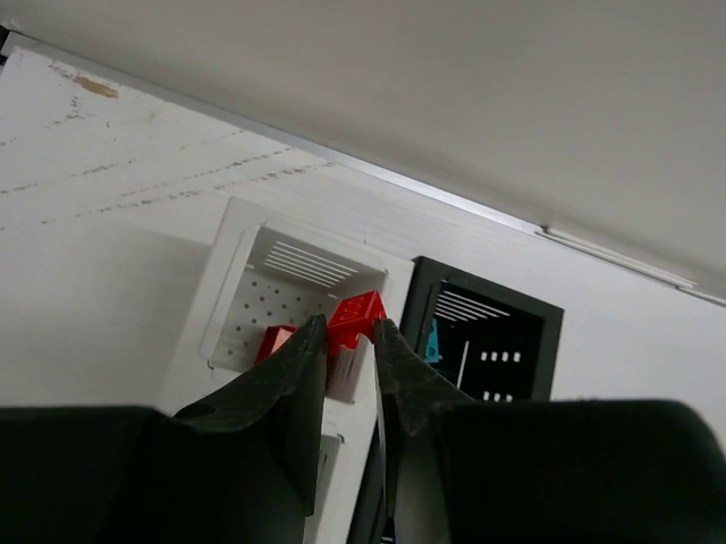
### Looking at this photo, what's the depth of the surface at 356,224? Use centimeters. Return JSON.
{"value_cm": 38.7}

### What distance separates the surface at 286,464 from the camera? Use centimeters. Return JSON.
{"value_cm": 9.3}

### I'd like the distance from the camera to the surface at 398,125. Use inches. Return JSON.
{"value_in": 14.5}

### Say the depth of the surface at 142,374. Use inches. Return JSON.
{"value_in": 12.4}

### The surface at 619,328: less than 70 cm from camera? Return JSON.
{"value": true}

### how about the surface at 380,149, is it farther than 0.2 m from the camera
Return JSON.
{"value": true}

